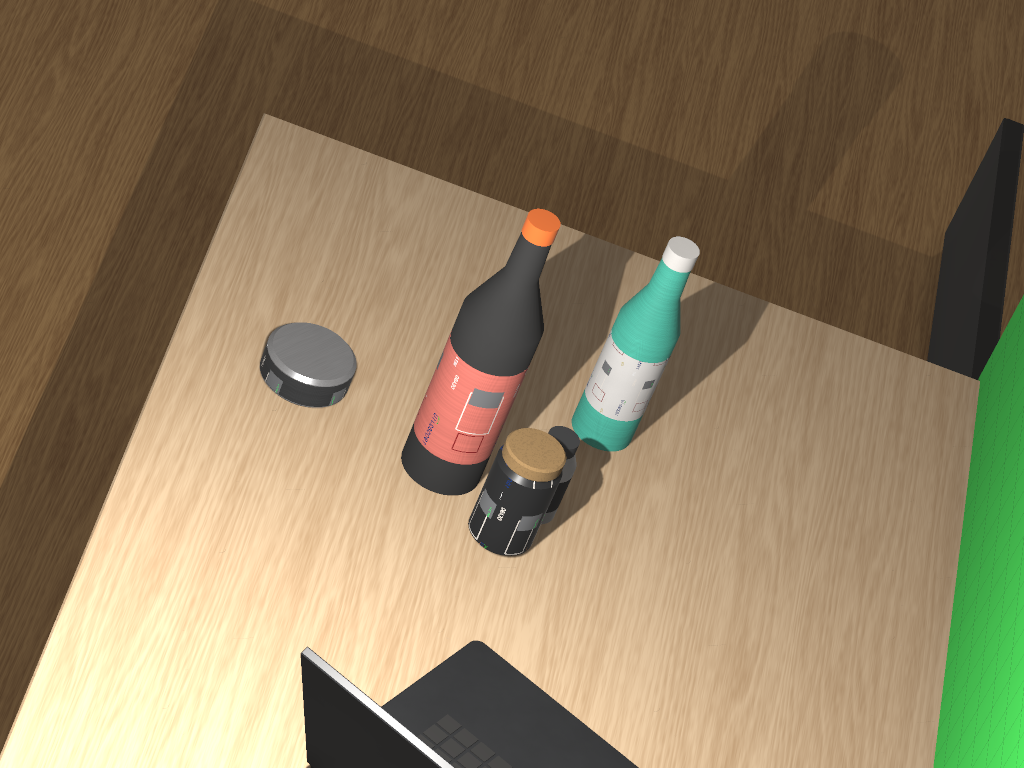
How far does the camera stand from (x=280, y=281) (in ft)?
11.497

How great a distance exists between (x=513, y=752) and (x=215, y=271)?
2.032 feet

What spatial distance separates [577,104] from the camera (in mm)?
5129

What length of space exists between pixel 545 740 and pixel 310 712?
0.278 m

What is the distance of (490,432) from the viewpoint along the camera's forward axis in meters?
3.314

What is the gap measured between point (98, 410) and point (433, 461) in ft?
3.640

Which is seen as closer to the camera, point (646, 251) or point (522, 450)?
point (522, 450)

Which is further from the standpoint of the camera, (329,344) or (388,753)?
(329,344)

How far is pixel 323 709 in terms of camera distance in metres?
2.917

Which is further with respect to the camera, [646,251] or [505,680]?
[646,251]

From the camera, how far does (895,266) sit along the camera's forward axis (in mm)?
5084

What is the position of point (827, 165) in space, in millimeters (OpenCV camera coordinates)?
(445, -308, 5212)

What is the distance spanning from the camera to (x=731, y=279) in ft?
16.218

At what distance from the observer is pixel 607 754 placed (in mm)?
3157

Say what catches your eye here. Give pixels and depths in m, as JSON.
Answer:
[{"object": "jar", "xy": [517, 492], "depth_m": 3.262}, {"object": "bottle", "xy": [635, 354], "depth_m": 3.395}]

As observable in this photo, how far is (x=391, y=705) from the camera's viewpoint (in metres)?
3.118

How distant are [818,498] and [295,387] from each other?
523 millimetres

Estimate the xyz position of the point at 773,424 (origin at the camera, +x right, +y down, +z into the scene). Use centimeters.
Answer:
(25.3, 3.9, 358.1)
